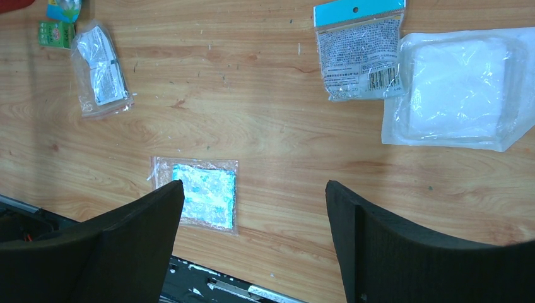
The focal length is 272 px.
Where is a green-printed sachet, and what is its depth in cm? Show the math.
Pixel: (56, 35)
Opposite edges: (55, 47), (57, 21)
Size in pixels = √((57 - 55)² + (47 - 21)²) = 26 px
Actual size ≈ 3.4 cm
Distance from the camera = focal length · actual size / size in pixels = 272 · 3.4 / 26 = 35.6 cm
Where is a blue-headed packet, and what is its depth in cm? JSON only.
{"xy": [361, 53], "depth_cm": 23.6}
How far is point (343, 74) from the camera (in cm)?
24.1
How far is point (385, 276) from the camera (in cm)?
7.6
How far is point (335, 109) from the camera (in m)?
0.26
